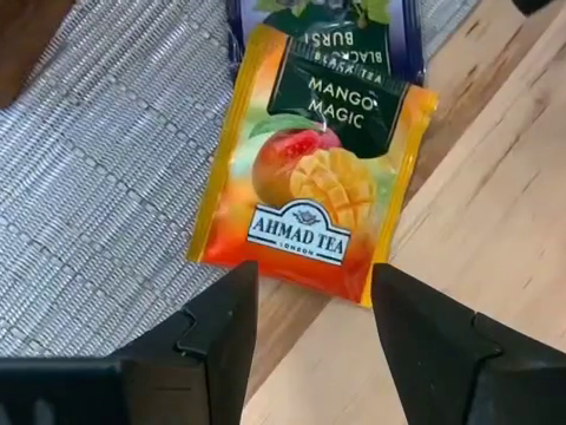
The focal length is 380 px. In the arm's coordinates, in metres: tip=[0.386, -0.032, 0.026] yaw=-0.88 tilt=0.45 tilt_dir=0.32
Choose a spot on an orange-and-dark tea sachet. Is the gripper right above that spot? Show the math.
Orange-and-dark tea sachet: pixel (326, 119)
Going straight down, the gripper lands at: (312, 278)
Offset right in the image ≈ 0.004 m
Offset up in the image ≈ 0.050 m
Image right, in the arm's axes = (cos(yaw), sin(yaw)) = (cos(-0.88), sin(-0.88)) = (0.637, -0.771)
Image up, in the arm's axes = (-sin(yaw), cos(yaw)) = (0.771, 0.637)
Move = offset right × image right + offset up × image up = 0.004 × (0.637, -0.771) + 0.050 × (0.771, 0.637) = (0.041, 0.029) m
Target = tip + move = (0.386, -0.032) + (0.041, 0.029) = (0.427, -0.003) m
Distance to move = √(0.041² + 0.029²) = 0.050 m
Lined up (within 0.02 m)? 0.050 ≥ 0.02, so no
